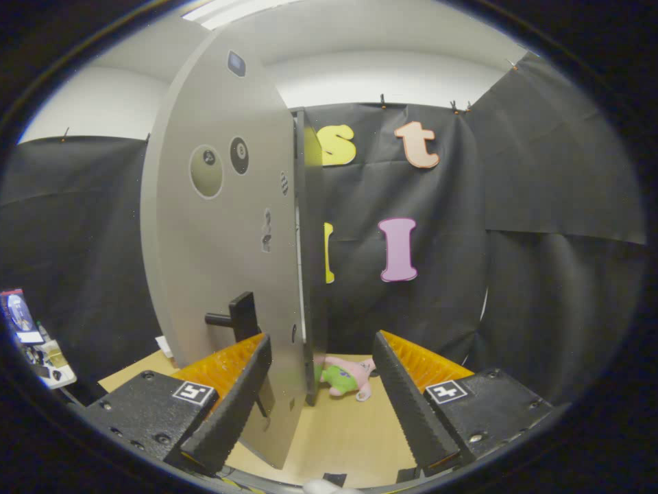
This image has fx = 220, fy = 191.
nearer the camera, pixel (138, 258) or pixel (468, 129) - Pixel (468, 129)
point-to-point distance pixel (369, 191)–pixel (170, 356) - 120.8 cm
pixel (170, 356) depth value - 62.1 cm
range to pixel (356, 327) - 101.6 cm
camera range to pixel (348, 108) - 90.8 cm
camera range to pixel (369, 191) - 95.2 cm
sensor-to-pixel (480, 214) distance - 80.7 cm
